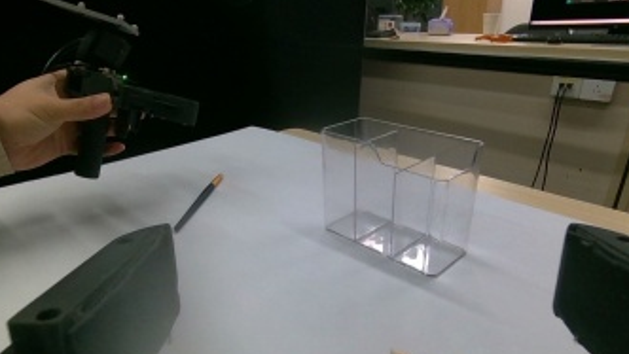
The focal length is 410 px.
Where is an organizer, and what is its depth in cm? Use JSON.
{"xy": [400, 194], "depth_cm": 32.4}
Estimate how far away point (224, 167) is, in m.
0.57
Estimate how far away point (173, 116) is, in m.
0.40
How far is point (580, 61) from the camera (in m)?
0.98
